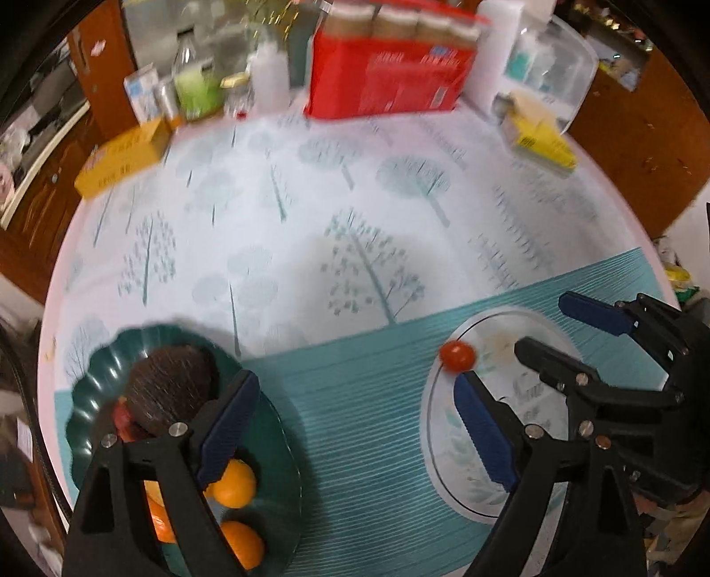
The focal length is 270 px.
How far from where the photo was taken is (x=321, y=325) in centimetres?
21.6

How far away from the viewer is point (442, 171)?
311 millimetres

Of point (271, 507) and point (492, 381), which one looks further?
point (492, 381)

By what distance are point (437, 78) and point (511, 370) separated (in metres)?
0.43

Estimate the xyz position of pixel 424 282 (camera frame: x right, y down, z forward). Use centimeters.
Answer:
(6.3, -1.7, 23.9)

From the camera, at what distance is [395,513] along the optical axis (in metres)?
0.16

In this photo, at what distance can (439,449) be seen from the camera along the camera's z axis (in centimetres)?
17.9

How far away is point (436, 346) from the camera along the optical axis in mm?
214

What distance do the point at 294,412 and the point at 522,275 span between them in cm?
25.7

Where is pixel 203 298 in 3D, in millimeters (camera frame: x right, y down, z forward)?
(-134, -2, 219)

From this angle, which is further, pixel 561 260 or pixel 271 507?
pixel 561 260

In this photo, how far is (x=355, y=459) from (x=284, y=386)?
0.07m

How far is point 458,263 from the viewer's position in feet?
0.82

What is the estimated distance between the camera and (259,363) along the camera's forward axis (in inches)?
7.85

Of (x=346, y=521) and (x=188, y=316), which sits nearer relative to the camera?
(x=346, y=521)

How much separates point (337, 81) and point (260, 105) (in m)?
0.16

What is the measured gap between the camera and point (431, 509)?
0.517ft

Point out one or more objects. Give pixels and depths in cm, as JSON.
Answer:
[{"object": "white bottle", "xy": [269, 80], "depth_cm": 31.3}, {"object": "small red tomato", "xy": [457, 355], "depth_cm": 18.9}, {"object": "brown hairy coconut-like fruit", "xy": [171, 386], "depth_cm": 13.8}, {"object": "dark green scalloped plate", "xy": [271, 448], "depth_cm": 15.7}]
